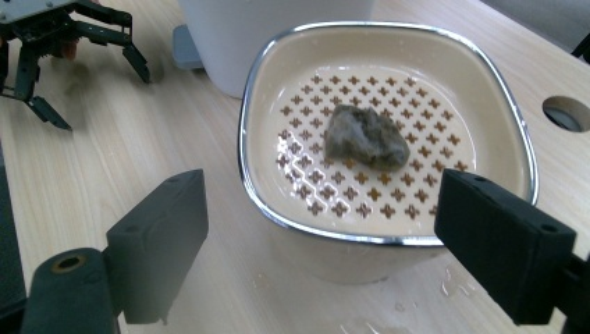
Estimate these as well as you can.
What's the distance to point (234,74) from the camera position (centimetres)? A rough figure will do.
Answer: 30 cm
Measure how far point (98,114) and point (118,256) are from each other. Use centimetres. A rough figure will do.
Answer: 33 cm
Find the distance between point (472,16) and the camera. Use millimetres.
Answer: 403 mm
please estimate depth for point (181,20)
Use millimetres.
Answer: 408 mm
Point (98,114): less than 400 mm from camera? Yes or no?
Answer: Yes
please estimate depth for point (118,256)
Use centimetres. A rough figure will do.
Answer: 6 cm
